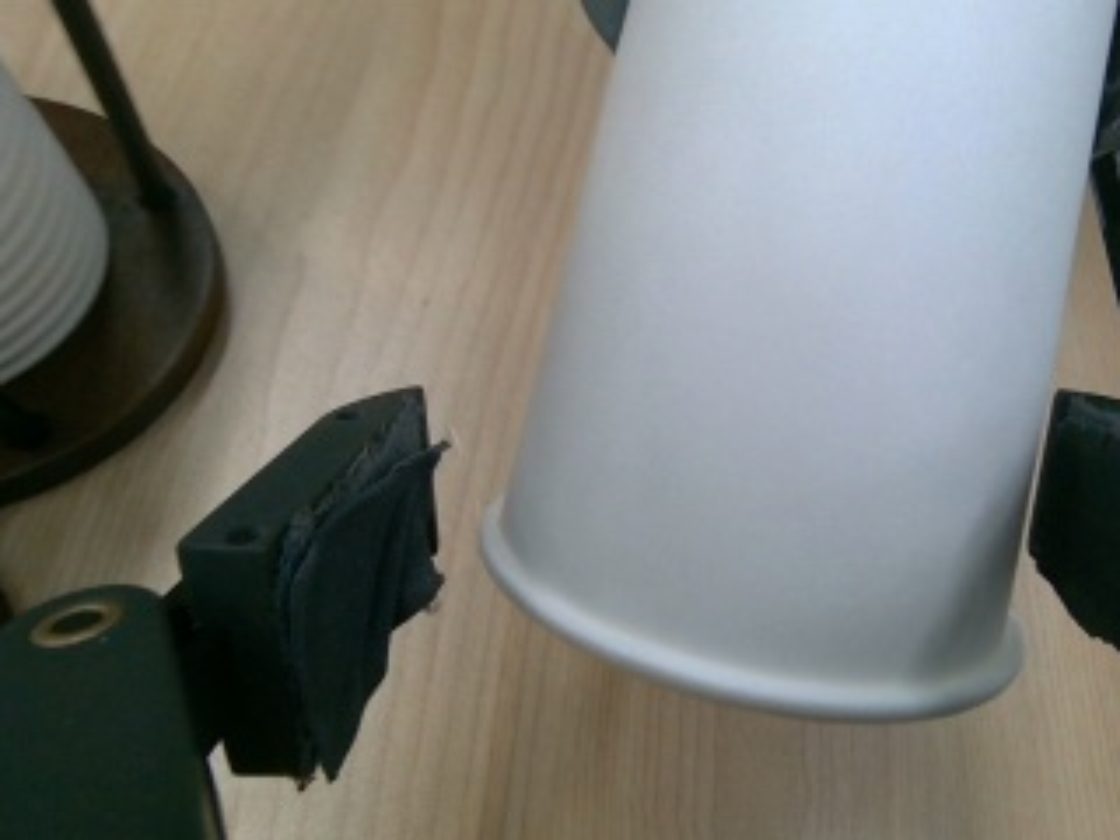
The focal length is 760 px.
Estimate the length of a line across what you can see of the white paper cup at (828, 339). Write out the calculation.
Physical size: about 5.0 cm
Edges: (562, 301), (1050, 371)
Size in the image = sqrt((1050 - 562)^2 + (371 - 301)^2) = 493 px
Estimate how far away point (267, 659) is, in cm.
6.3
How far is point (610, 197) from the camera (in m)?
0.075
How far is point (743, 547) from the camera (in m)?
0.066
